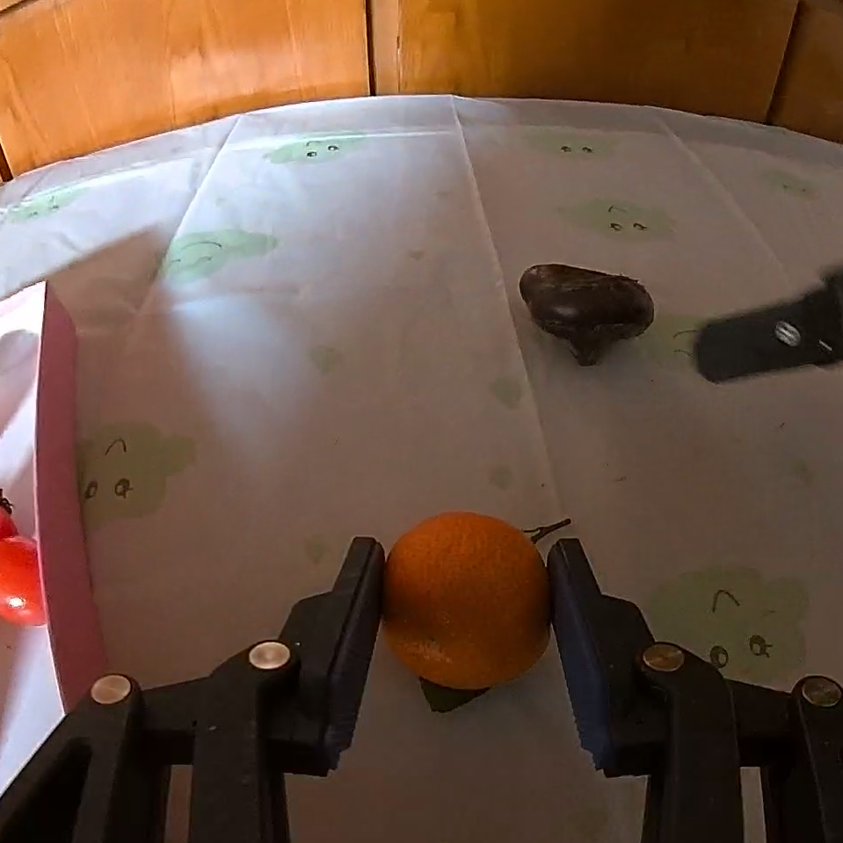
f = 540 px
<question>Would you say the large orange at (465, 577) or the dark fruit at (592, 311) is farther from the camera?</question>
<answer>It would be the dark fruit.</answer>
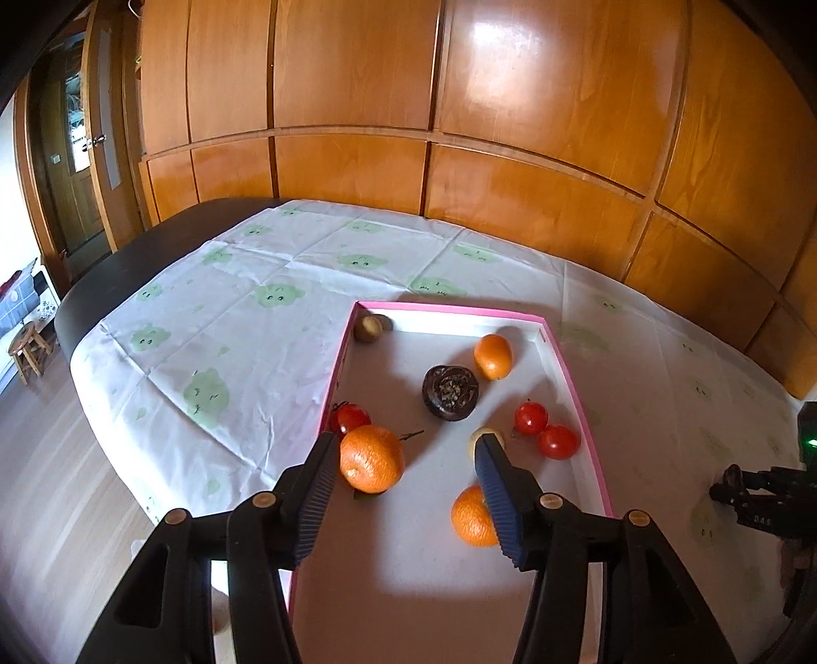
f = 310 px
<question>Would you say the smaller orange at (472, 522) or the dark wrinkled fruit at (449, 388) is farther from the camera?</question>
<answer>It would be the dark wrinkled fruit.</answer>
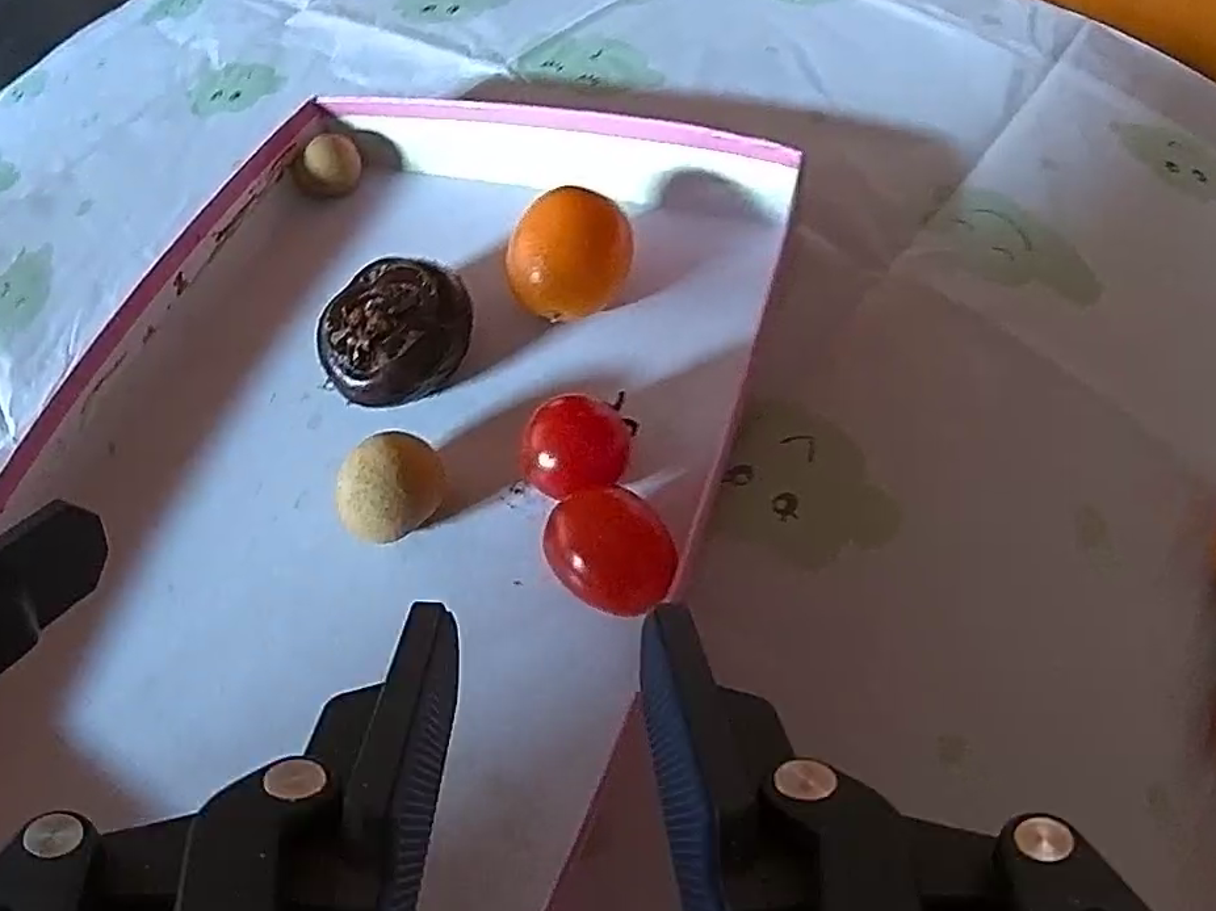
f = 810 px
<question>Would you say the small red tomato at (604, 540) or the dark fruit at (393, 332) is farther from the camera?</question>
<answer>It would be the dark fruit.</answer>
